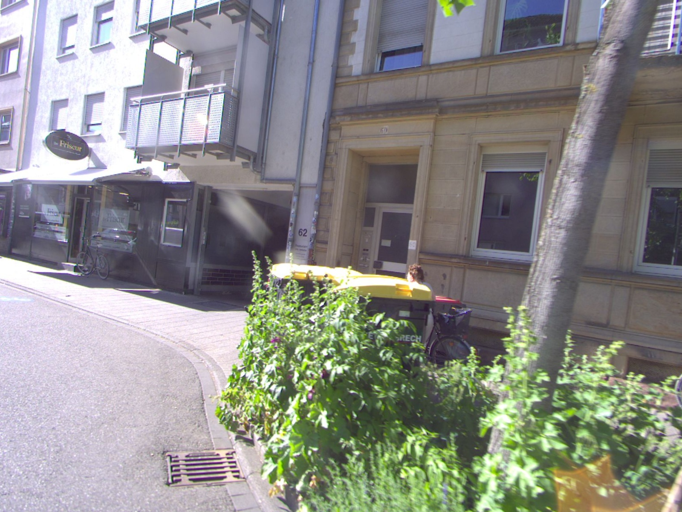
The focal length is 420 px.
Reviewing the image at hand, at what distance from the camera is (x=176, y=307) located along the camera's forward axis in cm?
913

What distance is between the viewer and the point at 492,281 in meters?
6.77

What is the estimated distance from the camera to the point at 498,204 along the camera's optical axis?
12098mm

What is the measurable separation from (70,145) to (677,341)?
15363mm

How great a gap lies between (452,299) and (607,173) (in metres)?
4.57

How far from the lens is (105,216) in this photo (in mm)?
12898

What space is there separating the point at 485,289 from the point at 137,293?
811cm

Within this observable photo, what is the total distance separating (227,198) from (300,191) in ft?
17.2

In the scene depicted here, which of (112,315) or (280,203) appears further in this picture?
(280,203)

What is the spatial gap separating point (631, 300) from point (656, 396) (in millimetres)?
1227

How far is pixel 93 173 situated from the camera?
11.9 metres

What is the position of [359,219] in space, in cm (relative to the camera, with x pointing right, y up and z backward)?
(38, 72, -882)

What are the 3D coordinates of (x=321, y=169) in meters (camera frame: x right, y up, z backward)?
(-0.40, 1.67, -8.54)

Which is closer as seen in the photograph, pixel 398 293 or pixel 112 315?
pixel 398 293

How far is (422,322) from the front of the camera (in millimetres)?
4039

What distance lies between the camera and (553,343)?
2164mm

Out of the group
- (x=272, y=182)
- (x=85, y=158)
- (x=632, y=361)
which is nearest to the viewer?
(x=632, y=361)

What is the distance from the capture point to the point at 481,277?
270 inches

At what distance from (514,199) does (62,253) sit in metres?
14.4

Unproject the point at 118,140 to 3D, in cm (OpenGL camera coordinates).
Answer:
(-671, 336, -1270)

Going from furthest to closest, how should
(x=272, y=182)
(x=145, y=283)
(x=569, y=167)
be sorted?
(x=145, y=283) > (x=272, y=182) > (x=569, y=167)

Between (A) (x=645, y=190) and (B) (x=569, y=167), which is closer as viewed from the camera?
(B) (x=569, y=167)

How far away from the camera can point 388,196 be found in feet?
28.5
